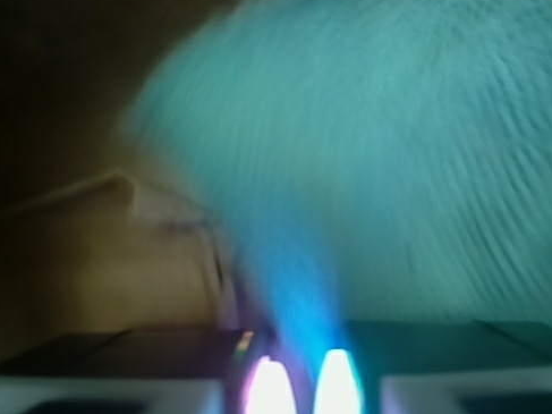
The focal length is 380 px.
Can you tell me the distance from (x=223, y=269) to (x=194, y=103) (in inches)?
1.39

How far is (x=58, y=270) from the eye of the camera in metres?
0.078

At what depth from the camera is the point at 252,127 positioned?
8.0 cm

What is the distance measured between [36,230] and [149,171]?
27mm

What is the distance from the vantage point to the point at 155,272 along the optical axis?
0.078m

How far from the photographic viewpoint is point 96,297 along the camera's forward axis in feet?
0.254

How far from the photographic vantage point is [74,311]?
77 millimetres

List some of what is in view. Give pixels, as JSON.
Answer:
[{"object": "blue cloth", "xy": [429, 140]}]

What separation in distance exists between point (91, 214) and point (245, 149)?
35mm

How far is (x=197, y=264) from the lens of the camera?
0.078 metres

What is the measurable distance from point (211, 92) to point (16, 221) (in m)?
0.050

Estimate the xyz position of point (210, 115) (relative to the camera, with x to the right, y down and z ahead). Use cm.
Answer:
(-1.4, -1.9, 8.0)

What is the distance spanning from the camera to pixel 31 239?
78 millimetres

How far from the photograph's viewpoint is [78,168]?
7.9 centimetres

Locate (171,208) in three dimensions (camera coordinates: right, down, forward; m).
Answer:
(-0.022, 0.000, 0.079)
